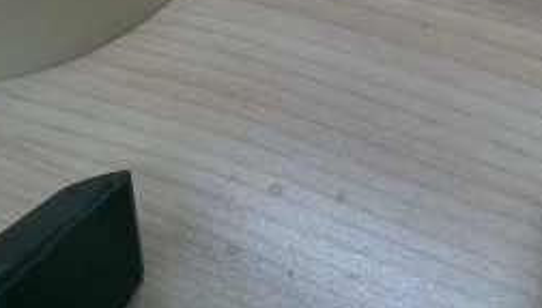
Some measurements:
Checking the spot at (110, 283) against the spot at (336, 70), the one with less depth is the spot at (110, 283).
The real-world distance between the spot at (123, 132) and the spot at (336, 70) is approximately 5.4 centimetres.
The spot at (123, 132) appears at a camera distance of 11.7 centimetres.
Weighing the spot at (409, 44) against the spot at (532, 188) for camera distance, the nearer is the spot at (532, 188).
